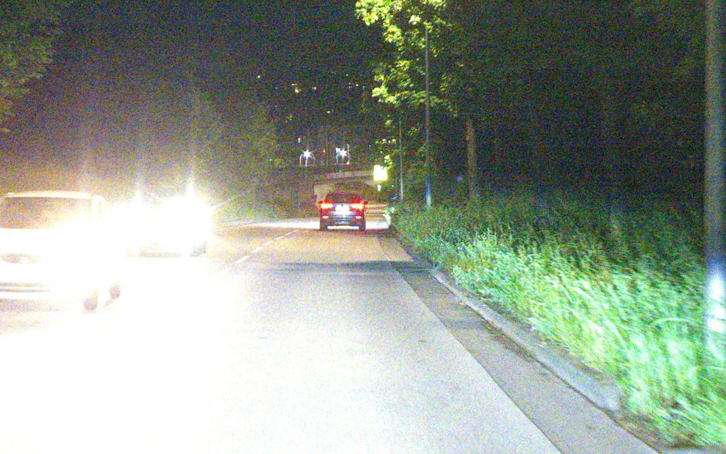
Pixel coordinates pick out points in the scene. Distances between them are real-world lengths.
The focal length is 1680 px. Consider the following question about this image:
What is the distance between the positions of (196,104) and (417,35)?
19.2 metres

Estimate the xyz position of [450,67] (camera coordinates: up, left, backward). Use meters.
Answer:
(4.81, -2.66, -51.37)

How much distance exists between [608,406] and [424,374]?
8.45ft

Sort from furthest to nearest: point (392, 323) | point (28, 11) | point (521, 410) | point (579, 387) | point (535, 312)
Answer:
point (28, 11), point (392, 323), point (535, 312), point (579, 387), point (521, 410)

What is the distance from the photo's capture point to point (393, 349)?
16444 millimetres

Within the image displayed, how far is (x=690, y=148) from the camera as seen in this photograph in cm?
4821

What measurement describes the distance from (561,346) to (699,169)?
35.8m

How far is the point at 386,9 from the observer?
171 ft

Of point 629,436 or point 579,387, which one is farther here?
point 579,387

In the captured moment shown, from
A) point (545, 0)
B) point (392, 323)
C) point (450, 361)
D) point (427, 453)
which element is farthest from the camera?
point (545, 0)

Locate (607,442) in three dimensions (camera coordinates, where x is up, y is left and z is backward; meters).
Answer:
(-1.31, -1.50, -10.34)

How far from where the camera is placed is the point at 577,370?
1357 cm

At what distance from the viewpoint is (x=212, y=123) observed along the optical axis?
69.5m

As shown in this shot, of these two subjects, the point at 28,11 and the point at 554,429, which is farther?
the point at 28,11

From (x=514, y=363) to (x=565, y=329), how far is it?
0.62 metres

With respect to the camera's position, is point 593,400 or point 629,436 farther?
point 593,400

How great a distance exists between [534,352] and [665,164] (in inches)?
1365

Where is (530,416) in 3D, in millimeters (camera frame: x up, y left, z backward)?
(-1289, -1144, -11557)

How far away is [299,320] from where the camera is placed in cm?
1985

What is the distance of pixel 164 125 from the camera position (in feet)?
224

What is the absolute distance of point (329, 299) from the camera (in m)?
23.7

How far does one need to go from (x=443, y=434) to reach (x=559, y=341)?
4.96 metres

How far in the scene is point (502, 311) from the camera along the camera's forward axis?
18.8 metres
